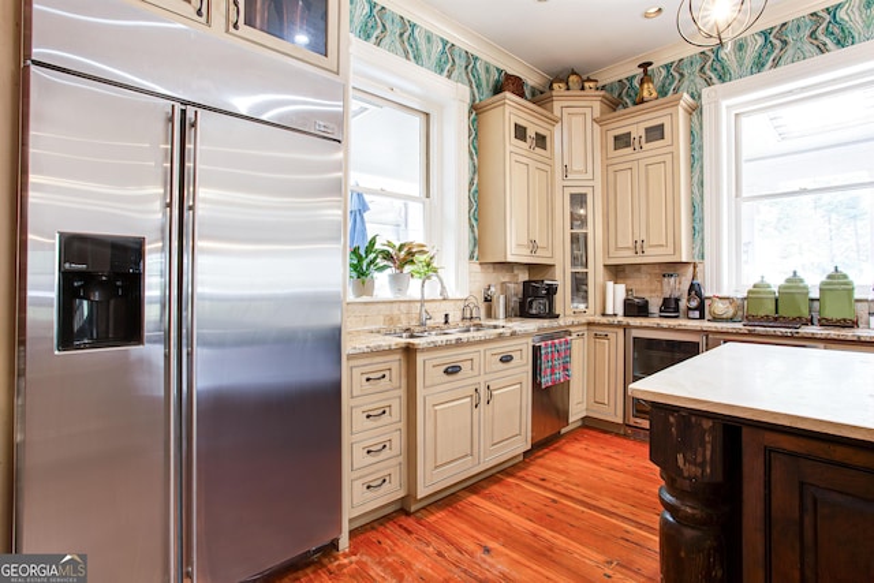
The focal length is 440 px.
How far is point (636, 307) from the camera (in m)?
3.760
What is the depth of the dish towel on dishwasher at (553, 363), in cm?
320.9
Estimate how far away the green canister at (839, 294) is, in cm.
284.0
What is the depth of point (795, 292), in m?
3.006
